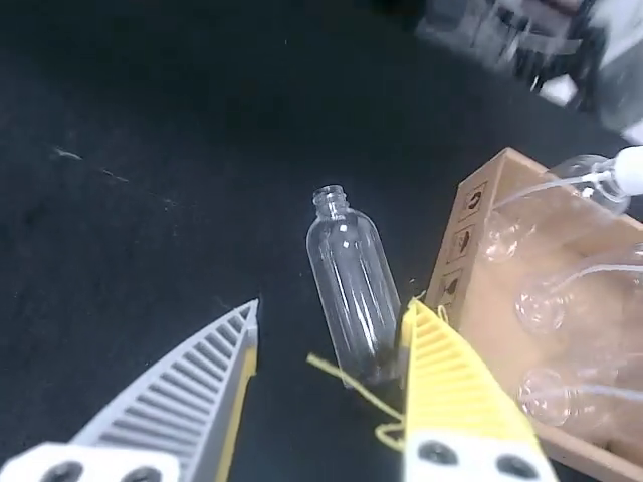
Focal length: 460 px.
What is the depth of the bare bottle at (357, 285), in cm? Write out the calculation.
True span ~ 4.0 cm
Edges: (319, 296), (391, 276)
Span in pixels = sqrt((391 - 319)**2 + (296 - 276)**2) = 75 px
Distance = focal length * true span / span in pixels = 460 * 4.0 / 75 = 24.5 cm
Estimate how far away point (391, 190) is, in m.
0.300
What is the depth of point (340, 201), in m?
0.249
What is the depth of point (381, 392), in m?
0.260
